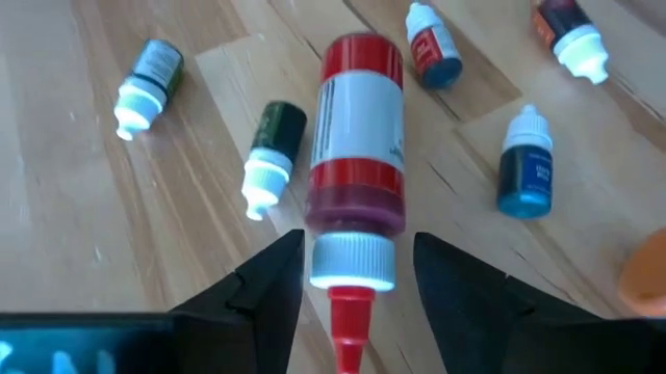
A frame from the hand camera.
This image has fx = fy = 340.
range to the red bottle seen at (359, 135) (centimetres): 10.4
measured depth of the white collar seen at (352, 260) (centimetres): 9.1
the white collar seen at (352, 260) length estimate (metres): 0.023
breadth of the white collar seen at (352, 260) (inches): 0.6
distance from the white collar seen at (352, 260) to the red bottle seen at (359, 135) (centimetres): 3.8
